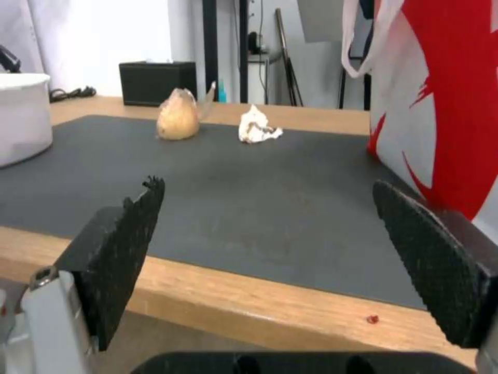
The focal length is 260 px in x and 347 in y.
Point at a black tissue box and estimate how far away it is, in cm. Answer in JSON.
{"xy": [148, 82], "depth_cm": 76.2}
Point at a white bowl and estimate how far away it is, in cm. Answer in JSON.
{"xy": [25, 107], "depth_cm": 39.9}
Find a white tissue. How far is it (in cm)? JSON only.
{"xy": [254, 130], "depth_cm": 50.7}
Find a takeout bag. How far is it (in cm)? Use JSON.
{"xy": [431, 60], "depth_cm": 23.8}
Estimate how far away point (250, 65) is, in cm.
188.2
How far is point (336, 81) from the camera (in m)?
2.78
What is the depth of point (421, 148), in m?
0.27
